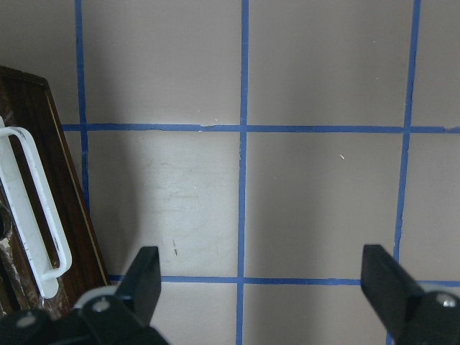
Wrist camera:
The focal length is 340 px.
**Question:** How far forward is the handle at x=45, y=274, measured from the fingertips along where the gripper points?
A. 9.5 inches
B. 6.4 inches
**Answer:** B

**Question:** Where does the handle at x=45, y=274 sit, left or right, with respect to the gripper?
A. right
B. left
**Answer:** B

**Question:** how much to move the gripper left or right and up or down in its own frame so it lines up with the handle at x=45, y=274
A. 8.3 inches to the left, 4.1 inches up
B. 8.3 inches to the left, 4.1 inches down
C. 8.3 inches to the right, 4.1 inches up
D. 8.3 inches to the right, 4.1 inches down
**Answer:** B

